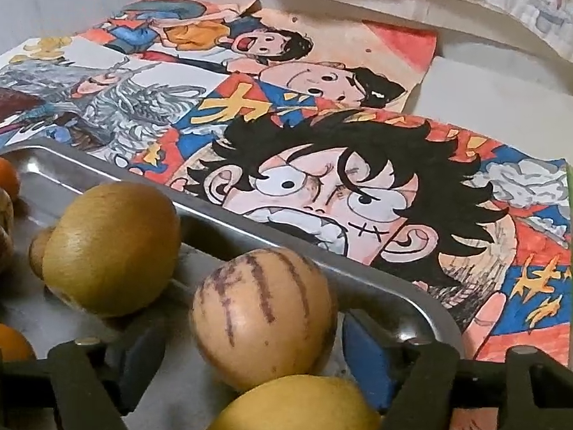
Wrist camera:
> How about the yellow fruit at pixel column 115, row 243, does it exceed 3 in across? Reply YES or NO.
NO
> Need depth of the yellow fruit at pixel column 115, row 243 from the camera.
approximately 7.0 in
